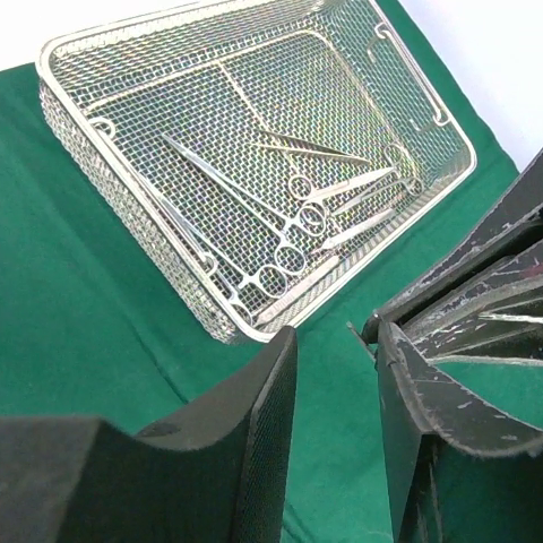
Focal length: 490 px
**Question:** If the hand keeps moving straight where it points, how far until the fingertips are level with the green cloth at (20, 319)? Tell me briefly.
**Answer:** 98 millimetres along the approach axis.

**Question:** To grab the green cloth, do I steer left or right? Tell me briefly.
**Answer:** Left, I think.

